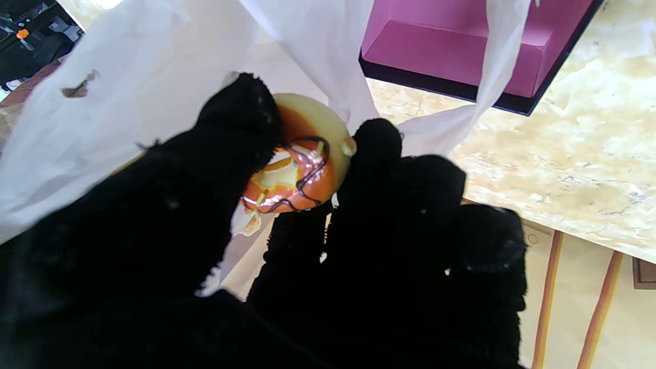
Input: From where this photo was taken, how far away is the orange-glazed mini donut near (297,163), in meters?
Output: Maybe 0.089 m.
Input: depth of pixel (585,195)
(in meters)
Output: Somewhere near 0.301 m.
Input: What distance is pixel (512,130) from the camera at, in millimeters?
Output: It's about 282 mm away.
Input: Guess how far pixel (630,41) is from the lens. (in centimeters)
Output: Its depth is about 18.1 cm.
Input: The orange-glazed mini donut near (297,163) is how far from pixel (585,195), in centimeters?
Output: roughly 36.1 cm
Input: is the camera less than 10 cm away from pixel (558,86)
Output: No
